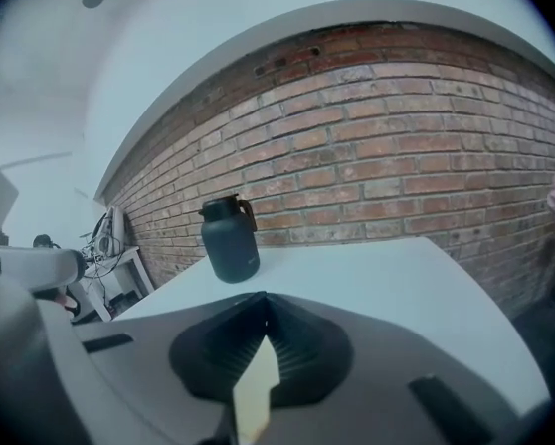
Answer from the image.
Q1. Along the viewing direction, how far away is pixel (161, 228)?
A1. 78.6 cm

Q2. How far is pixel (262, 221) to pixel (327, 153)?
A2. 31.0 cm

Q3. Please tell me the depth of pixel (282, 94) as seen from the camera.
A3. 38.3 cm

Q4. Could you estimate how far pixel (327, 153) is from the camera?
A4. 40.2 cm

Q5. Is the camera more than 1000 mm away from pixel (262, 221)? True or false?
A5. False

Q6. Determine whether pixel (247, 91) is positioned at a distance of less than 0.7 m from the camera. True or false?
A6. True

